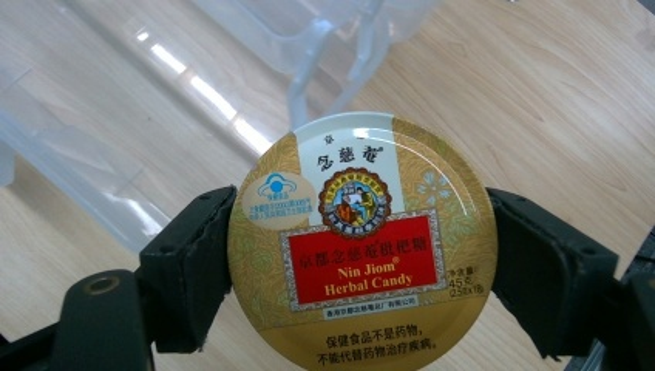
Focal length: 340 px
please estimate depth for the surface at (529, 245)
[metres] Around 0.072 meters.
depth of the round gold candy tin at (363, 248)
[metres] Around 0.077 meters.
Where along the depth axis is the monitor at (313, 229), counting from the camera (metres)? No monitor in this image.
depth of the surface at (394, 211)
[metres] Around 0.077 meters.
